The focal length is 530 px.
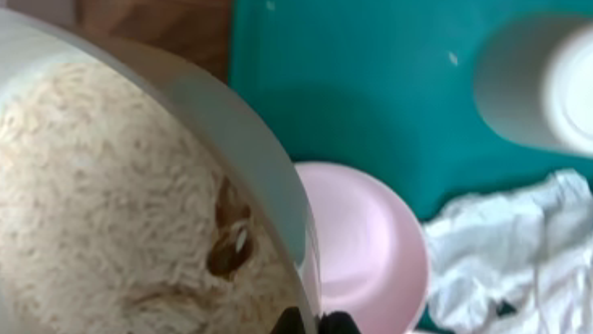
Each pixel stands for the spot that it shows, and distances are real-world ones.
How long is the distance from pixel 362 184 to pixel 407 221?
0.106 feet

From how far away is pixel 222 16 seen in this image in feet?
0.989

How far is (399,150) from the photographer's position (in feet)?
1.008

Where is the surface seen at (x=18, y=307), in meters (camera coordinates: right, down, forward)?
(-0.071, 0.036, 0.138)

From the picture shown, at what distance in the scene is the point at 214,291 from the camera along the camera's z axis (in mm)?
132

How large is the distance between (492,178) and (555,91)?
0.102 m

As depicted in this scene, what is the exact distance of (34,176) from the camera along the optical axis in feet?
0.445

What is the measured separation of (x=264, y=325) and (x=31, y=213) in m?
0.066

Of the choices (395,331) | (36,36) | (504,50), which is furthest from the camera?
(395,331)

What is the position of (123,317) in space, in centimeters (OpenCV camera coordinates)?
(-4.4, 3.9, 13.8)

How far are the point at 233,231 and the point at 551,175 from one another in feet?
0.786

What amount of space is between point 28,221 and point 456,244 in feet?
0.771

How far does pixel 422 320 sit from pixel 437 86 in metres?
0.146

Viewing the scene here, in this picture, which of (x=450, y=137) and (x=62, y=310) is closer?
(x=62, y=310)

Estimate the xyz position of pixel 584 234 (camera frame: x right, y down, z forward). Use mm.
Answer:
(158, 37, 283)

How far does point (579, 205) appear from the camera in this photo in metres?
0.290

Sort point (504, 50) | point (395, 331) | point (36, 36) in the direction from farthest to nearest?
1. point (395, 331)
2. point (504, 50)
3. point (36, 36)

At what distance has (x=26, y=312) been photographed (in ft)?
0.455

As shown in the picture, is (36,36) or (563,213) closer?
(36,36)

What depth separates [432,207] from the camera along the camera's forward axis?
1.026 ft

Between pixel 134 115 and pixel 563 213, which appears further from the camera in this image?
pixel 563 213

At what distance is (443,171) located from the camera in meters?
0.308

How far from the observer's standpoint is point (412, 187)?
31.1cm
